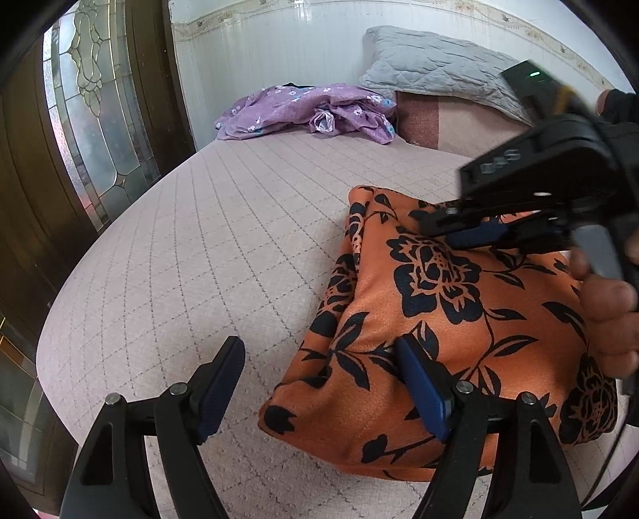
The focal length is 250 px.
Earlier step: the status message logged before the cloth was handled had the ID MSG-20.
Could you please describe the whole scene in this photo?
A wide-angle view shows a bed with a pale quilted cover, where an orange cloth with a black floral pattern lies near a black gripper. A crumpled purple patterned cloth and some pillows are further back, and a hand is holding a second black device on the right. On the left there is dark wood with decorative glass panels.
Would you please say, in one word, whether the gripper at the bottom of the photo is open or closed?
Open
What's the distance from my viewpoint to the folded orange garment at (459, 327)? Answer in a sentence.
The depth is 112 millimetres.
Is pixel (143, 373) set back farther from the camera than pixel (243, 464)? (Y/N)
Y
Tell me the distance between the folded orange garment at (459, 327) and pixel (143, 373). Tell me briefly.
Around 220 millimetres, point to point.
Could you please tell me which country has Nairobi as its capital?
Nairobi is the capital of Kenya.
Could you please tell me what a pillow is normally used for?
A pillow is normally used to support the head while resting or sleeping.
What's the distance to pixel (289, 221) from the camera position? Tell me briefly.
268 millimetres from the camera.
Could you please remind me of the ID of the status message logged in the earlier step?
It was MSG-20.
